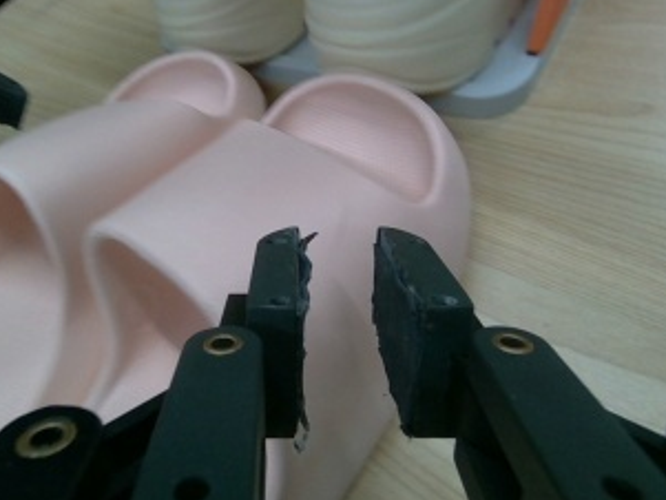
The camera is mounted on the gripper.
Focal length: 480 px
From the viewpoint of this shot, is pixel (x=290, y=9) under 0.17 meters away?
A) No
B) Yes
A) No
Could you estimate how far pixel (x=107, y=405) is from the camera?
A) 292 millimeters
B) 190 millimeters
B) 190 millimeters
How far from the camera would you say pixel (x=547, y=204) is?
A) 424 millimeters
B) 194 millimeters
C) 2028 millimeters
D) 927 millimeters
B) 194 millimeters
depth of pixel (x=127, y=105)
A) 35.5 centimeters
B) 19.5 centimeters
B) 19.5 centimeters
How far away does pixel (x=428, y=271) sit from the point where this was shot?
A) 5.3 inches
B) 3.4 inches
B) 3.4 inches
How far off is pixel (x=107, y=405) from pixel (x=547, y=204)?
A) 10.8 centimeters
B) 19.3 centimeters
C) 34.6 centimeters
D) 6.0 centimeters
B) 19.3 centimeters
